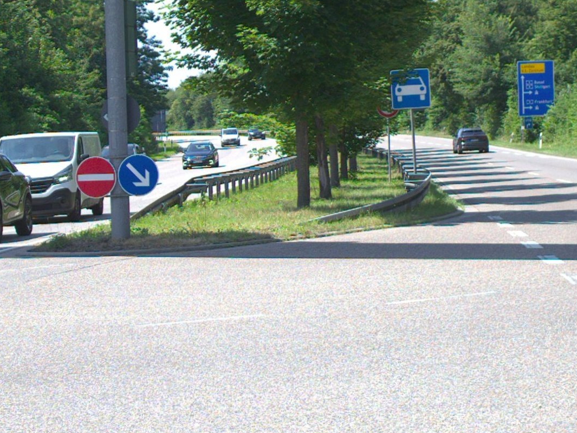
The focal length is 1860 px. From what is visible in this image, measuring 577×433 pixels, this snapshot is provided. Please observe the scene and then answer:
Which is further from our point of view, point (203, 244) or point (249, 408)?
point (203, 244)

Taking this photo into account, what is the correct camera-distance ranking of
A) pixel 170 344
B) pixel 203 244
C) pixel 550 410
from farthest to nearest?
pixel 203 244 → pixel 170 344 → pixel 550 410

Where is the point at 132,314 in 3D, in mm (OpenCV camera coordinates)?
(-1379, 855, 16383)

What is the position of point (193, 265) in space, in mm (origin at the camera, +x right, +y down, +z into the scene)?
(-1166, 598, 22652)

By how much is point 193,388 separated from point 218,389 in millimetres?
159

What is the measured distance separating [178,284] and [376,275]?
2.32m

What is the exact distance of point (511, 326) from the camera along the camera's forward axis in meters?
15.1

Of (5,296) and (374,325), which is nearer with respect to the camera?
(374,325)

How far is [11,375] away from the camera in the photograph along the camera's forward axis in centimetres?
1222

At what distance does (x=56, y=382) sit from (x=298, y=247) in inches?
550

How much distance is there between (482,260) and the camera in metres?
22.8

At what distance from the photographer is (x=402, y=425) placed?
10.0 m

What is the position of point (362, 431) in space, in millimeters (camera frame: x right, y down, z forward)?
(385, 1117, 9780)

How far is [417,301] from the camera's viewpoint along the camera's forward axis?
17497 mm

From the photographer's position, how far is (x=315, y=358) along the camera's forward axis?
1303 centimetres

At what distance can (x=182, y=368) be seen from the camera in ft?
41.2

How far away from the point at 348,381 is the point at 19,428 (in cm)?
254

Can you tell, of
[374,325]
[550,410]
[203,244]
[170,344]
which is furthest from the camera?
[203,244]

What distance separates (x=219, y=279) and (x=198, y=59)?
543 inches

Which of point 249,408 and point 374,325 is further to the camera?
point 374,325

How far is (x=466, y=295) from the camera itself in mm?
17984

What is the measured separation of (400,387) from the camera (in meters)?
11.5

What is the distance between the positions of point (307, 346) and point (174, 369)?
1.67 m
